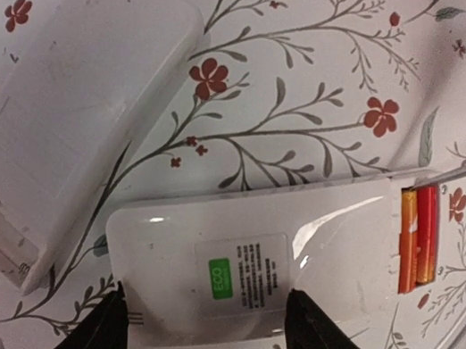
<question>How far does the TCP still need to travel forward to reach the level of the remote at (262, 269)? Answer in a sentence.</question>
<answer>The remote at (262, 269) is 7 millimeters ahead.</answer>
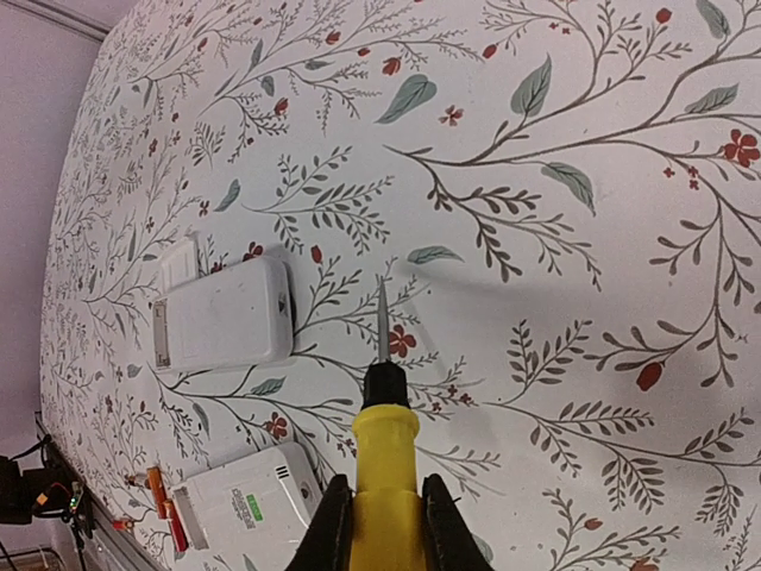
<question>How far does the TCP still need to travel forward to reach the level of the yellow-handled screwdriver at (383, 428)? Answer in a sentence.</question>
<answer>The yellow-handled screwdriver at (383, 428) is 12 millimeters ahead.</answer>
